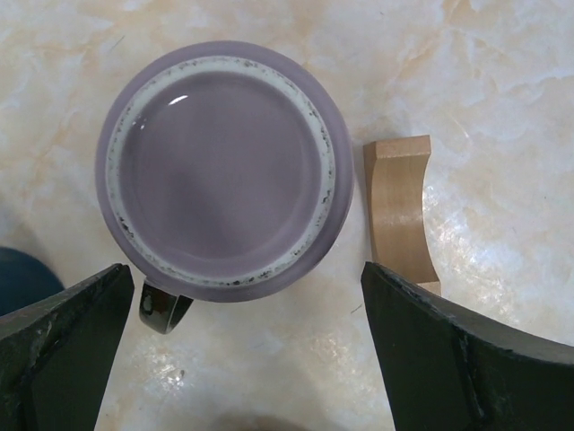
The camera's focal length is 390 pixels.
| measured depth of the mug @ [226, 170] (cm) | 12 |
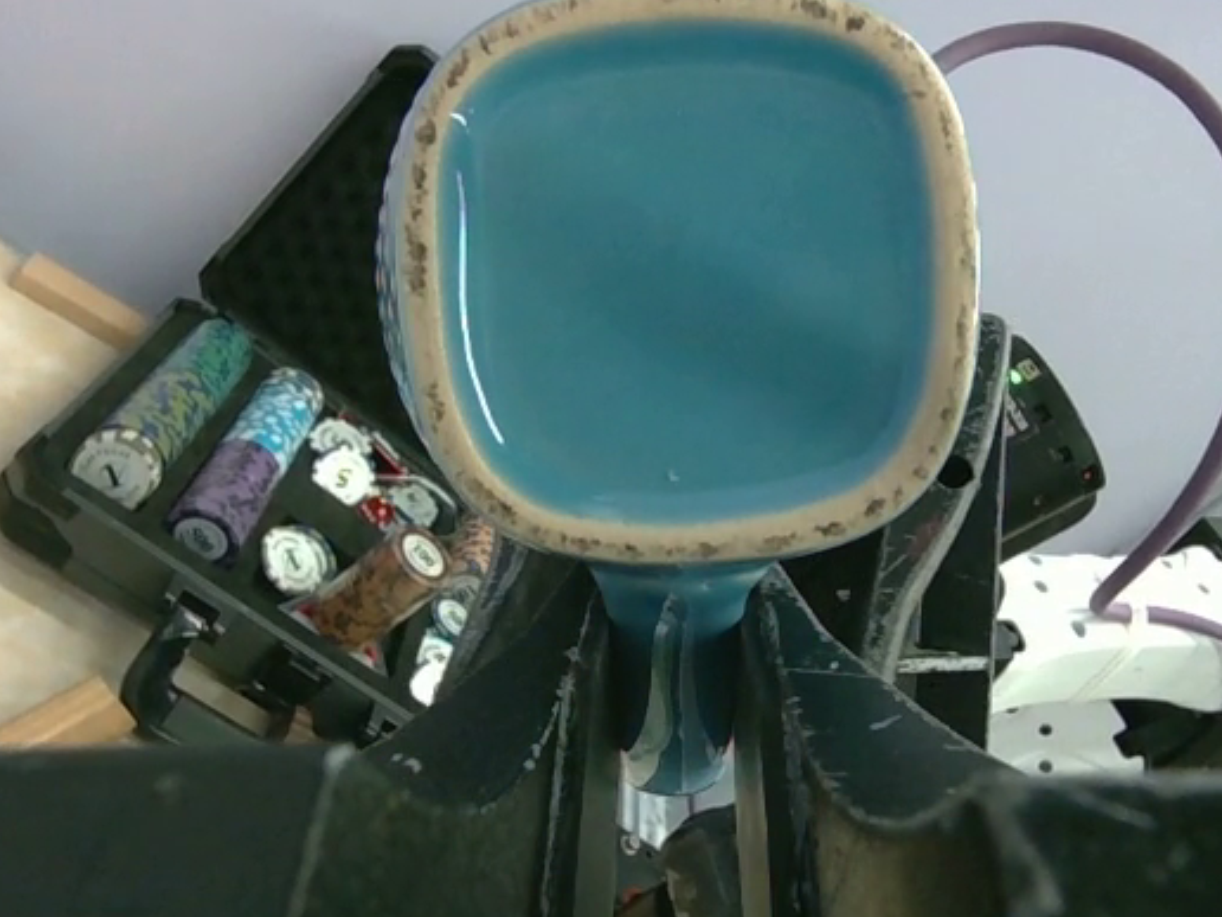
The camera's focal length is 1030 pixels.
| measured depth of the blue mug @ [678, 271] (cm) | 10 |
